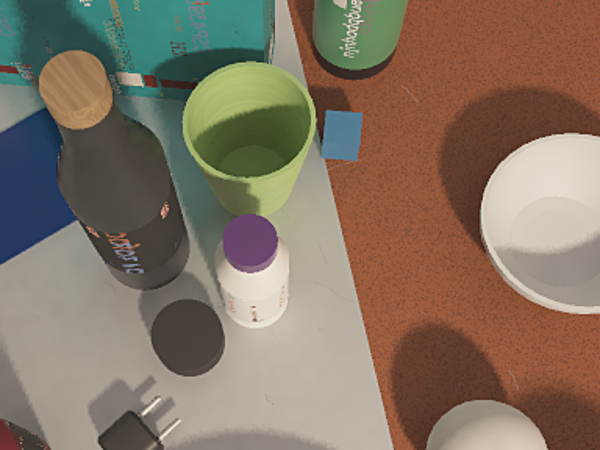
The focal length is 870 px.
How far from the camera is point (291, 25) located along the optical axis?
0.653 meters

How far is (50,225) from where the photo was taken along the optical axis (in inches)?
23.38

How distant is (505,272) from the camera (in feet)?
1.794

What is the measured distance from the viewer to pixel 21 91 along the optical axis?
2.071ft

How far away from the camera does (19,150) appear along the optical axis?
0.613 metres

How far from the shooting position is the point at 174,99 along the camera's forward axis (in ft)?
2.065

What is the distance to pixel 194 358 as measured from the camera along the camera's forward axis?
1.784ft

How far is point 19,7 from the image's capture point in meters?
0.533

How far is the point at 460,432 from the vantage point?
1.638 ft
